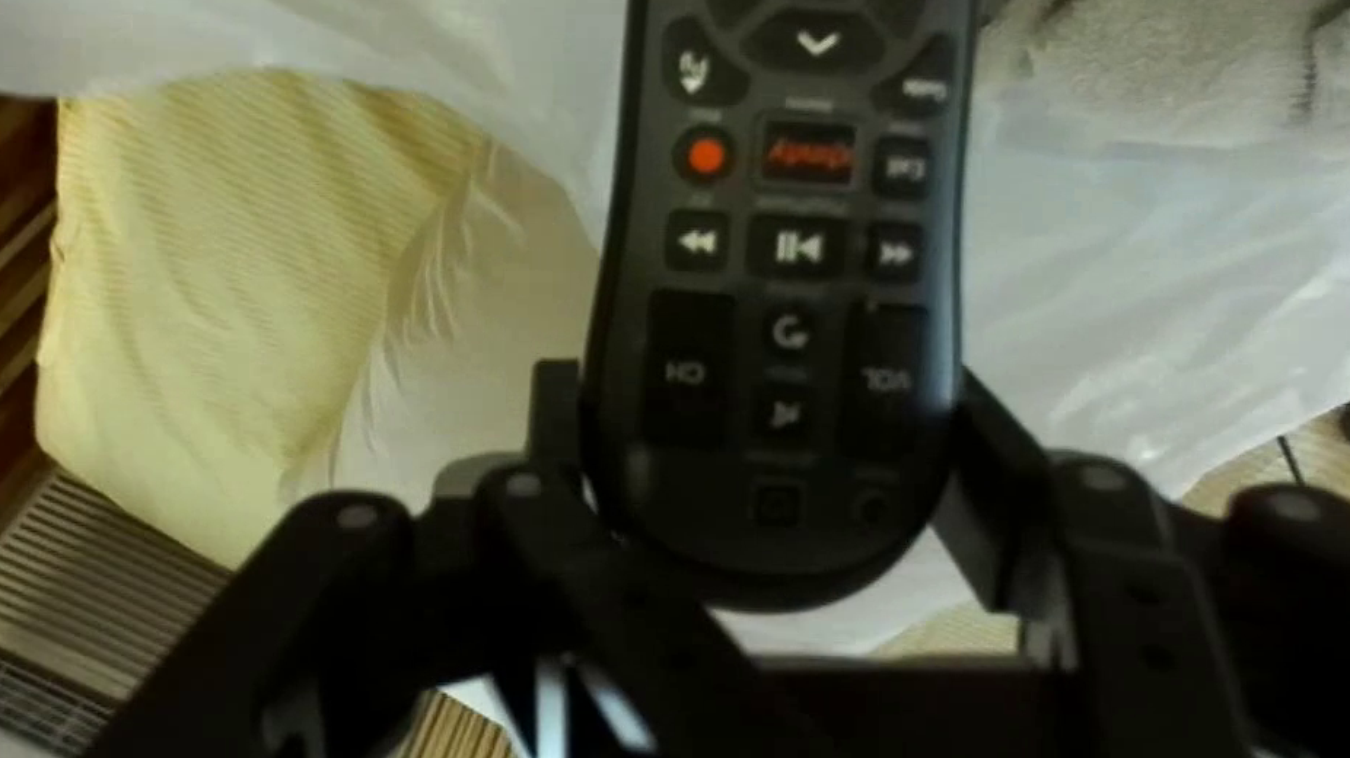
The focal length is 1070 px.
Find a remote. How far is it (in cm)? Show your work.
Position in the image: (799, 194)
Endpoints: (615, 171), (961, 190)
Span in pixels = √((961 - 615)² + (190 - 171)²) = 347 px
Physical span ≈ 4.4 cm
Distance = focal length × physical span / span in pixels = 1070 × 4.4 / 347 = 13.6 cm
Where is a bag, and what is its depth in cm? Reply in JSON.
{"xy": [1207, 268], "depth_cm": 29.7}
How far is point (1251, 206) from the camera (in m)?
0.28
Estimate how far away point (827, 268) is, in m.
0.14
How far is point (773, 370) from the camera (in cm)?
13.8
